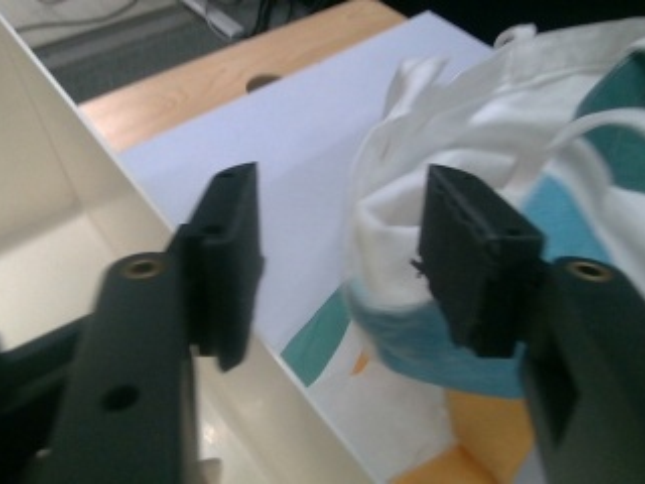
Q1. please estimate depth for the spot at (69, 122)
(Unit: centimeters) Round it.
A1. 19

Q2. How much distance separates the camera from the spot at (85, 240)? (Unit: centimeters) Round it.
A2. 30

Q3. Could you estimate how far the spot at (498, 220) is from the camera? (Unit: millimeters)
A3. 87

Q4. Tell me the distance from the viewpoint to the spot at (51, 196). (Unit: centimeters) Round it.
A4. 29

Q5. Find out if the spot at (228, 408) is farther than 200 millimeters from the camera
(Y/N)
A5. Y

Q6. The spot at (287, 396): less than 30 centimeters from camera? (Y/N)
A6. Y

